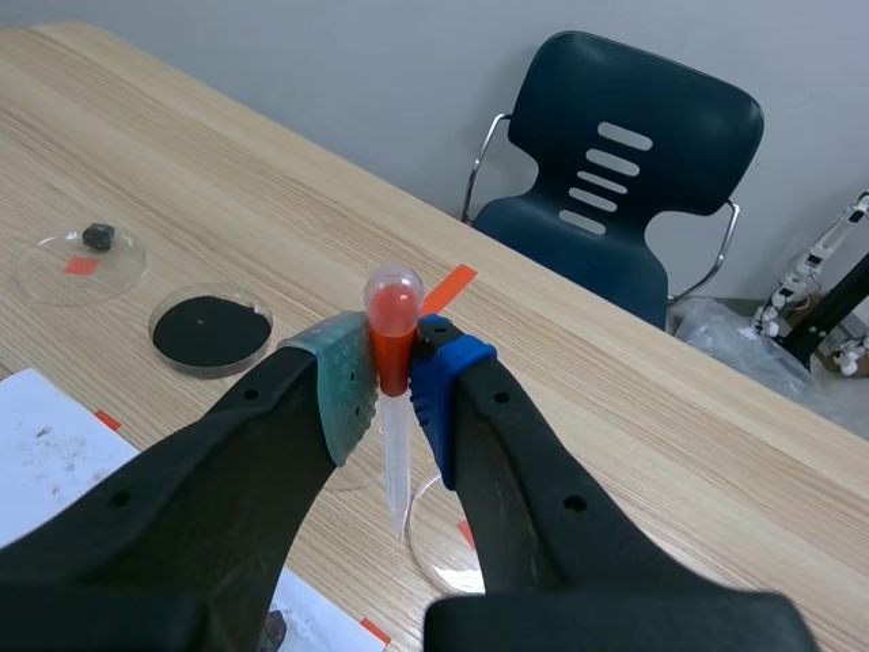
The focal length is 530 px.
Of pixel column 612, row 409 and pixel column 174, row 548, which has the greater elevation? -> Pixel column 174, row 548.
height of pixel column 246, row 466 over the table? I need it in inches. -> Approx. 10.3 inches.
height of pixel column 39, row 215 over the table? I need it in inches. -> Approx. 0.0 inches.
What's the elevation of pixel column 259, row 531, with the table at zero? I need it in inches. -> Approx. 9.9 inches.
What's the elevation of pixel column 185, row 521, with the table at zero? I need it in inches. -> Approx. 10.5 inches.
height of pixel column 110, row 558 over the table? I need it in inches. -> Approx. 10.8 inches.
